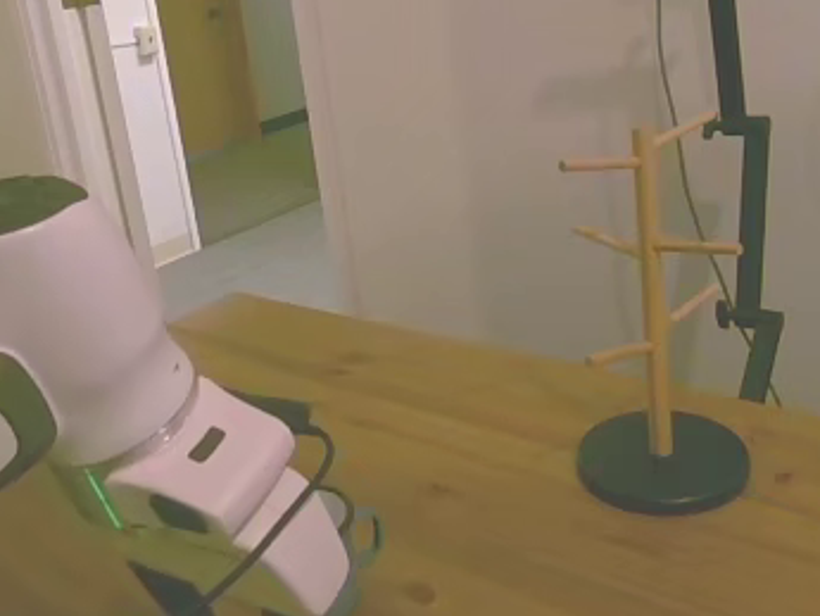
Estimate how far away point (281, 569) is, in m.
0.46
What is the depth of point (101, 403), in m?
0.45
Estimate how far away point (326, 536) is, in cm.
48.5
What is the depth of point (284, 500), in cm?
47.1
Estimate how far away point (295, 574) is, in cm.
46.5
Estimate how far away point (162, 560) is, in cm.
53.6
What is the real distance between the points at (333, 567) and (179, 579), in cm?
15.1
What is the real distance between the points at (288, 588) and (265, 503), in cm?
4.5
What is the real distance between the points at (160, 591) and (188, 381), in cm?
18.6
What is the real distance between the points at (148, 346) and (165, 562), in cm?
16.0
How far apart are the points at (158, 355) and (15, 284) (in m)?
0.09
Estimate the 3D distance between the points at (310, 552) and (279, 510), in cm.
3.0
